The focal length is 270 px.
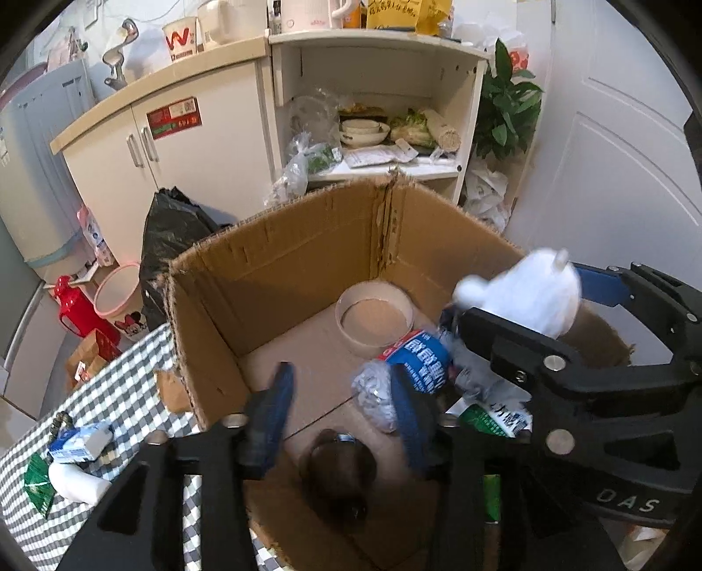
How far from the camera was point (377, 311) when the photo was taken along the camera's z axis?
1.011ft

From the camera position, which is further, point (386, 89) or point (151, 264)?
point (386, 89)

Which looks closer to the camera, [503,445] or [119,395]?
[503,445]

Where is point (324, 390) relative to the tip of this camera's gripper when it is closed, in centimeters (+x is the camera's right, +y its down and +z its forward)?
(-1.6, 5.1, 12.3)

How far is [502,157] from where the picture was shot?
2.109 ft

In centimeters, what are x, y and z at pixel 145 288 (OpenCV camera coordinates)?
(-54.5, -3.6, 61.6)

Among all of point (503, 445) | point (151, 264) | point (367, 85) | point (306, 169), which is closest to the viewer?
point (503, 445)

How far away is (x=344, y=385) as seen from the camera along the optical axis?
0.841ft

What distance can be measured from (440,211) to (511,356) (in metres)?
0.17

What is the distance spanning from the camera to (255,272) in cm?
21.8

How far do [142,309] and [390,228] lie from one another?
2.487 ft

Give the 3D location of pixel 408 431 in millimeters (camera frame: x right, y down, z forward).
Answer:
(23, 45, 84)

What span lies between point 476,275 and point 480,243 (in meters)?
0.03

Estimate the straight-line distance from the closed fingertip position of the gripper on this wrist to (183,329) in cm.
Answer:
9.4

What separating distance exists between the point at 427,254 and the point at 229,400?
219mm

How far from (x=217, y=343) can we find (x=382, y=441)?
16.9 centimetres

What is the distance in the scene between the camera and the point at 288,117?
1.759 ft

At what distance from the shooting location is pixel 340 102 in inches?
22.03

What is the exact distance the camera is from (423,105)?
28.89 inches

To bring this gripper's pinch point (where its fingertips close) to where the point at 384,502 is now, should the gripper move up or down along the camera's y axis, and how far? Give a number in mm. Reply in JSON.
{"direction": "down", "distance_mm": 138}

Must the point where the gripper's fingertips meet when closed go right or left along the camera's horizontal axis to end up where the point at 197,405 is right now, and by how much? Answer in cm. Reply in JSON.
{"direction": "left", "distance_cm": 6.6}

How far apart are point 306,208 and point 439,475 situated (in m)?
0.20

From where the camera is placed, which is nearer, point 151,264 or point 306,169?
point 306,169

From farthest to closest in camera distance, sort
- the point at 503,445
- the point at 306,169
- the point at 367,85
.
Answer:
the point at 367,85, the point at 306,169, the point at 503,445

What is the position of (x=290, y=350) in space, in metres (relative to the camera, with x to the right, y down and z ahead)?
(-0.053, 0.051, 0.280)

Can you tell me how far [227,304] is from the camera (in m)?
0.22

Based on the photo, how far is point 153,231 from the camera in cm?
55.1
